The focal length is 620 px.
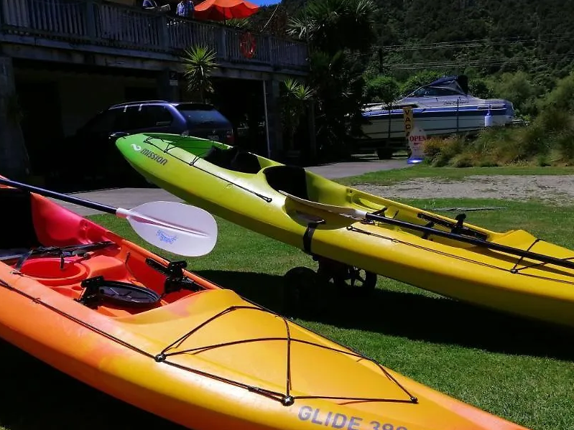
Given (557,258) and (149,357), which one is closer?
(149,357)

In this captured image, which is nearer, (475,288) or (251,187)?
(475,288)

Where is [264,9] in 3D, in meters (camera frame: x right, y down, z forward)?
(-1.13, -10.23, 31.47)

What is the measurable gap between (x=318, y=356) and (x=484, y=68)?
8285 centimetres

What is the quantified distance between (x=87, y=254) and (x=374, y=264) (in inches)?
85.7

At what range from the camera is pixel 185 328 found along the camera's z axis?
3064 millimetres

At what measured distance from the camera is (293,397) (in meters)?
2.54

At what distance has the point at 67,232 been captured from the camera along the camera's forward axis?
485 centimetres

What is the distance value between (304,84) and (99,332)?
2033cm

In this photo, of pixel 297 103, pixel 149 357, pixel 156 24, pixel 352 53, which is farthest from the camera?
pixel 352 53

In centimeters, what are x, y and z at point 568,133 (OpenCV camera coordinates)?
(851, -244, 1928)

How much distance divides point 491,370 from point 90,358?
104 inches

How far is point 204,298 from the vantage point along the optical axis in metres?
3.38

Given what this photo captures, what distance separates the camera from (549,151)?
63.9 feet

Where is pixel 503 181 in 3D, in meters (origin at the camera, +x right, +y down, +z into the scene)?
(5.21, -0.80, 15.21)

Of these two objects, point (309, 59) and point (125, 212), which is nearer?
point (125, 212)

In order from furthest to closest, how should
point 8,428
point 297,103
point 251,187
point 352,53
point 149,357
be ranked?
point 352,53, point 297,103, point 251,187, point 8,428, point 149,357

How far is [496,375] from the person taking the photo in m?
4.07

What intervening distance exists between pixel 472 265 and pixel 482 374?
0.85 meters

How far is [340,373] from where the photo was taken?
2.80 m

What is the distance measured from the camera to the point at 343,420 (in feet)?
7.92

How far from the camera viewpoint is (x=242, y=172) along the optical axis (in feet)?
20.8

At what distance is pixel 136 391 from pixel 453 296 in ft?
8.79
